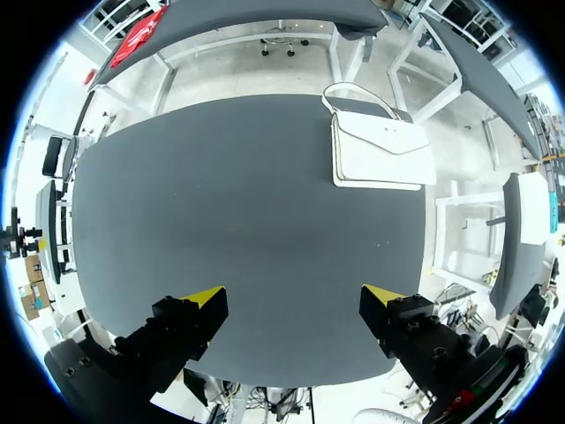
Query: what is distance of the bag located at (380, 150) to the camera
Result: 26.8 centimeters
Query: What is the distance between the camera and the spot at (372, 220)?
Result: 33.3 centimeters
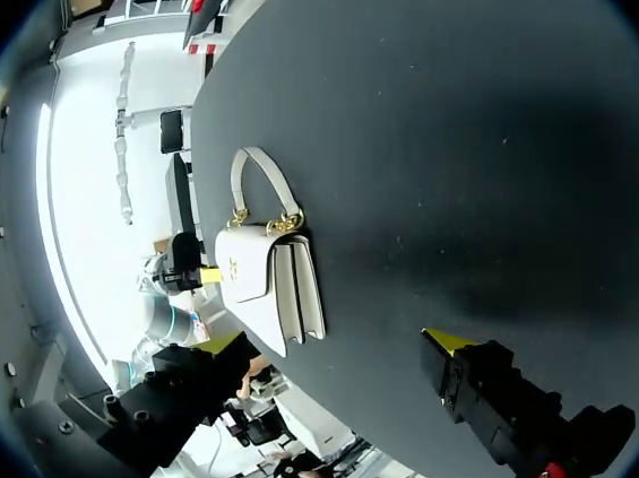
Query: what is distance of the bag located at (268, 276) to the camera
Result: 21.8 centimeters
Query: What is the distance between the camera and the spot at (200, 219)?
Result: 70.9 centimeters
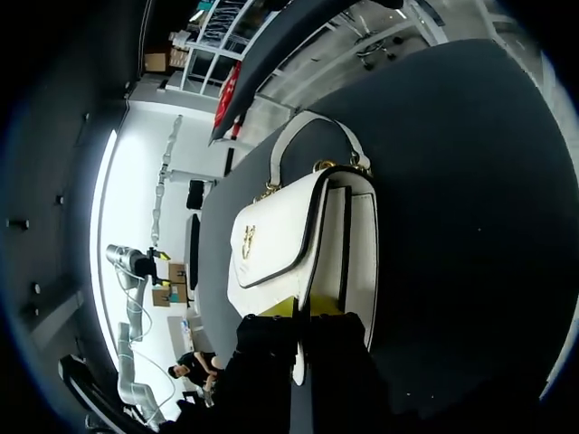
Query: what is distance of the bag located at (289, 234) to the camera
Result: 12.7 centimeters
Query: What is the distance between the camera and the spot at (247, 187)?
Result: 38.7 centimeters
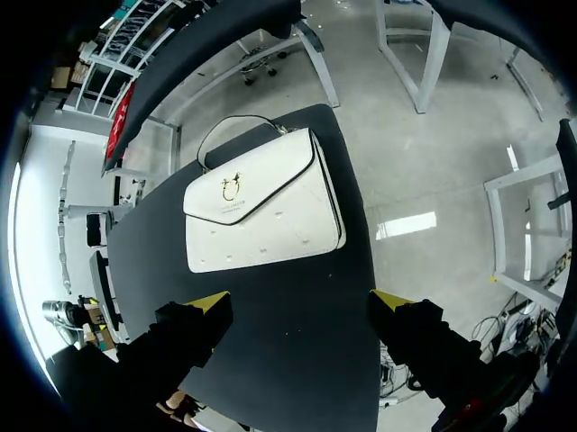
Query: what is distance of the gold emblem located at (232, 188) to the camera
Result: 19.4 centimeters
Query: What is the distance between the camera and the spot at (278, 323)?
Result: 24.6 centimeters
